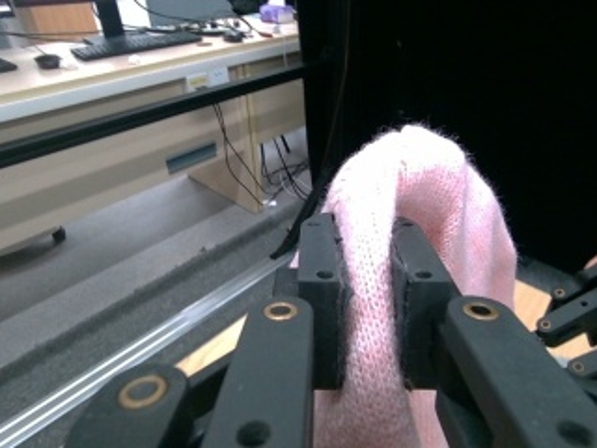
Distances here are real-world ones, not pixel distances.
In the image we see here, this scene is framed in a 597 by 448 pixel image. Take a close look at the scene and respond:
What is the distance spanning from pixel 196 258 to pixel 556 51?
53.79 inches

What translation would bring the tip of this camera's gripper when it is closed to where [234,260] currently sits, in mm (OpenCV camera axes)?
(-265, 135, 1487)

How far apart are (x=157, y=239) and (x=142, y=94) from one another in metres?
0.651

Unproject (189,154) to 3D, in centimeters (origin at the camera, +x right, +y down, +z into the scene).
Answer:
(-40.3, -25.9, 151.9)

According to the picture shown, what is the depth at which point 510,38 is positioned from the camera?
3.675 feet

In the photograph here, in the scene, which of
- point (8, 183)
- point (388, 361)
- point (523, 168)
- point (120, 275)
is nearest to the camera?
point (388, 361)

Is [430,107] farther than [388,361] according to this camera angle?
Yes

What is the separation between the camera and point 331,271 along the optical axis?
81 mm

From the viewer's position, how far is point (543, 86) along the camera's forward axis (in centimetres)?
111.5

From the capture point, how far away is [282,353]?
0.061m

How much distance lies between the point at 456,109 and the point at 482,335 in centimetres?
143.8

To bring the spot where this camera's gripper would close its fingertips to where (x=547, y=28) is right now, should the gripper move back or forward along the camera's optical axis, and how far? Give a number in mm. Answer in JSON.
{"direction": "forward", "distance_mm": 928}

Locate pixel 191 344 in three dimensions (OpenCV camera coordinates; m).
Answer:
(-0.333, 0.376, 1.277)

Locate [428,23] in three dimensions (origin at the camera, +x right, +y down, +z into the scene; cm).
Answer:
(41.7, -64.5, 127.9)

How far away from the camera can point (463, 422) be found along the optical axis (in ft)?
0.216

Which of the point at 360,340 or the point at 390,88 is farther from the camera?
the point at 390,88

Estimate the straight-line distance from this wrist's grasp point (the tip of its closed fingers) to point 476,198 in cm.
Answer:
4.5

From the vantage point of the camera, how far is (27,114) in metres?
1.066

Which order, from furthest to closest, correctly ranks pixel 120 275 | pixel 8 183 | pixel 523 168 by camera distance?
pixel 120 275 > pixel 523 168 > pixel 8 183

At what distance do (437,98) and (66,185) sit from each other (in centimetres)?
123.1

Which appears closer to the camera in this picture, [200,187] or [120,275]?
[120,275]

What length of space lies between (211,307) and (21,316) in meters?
0.636

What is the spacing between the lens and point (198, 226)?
179.2 cm

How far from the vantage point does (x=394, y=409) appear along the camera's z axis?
0.081 meters

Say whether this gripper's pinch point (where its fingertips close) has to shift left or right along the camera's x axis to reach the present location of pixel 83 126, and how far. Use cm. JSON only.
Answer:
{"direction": "left", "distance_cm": 48.4}

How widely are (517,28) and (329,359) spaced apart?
1310 millimetres

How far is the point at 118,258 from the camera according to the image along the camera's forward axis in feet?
5.328
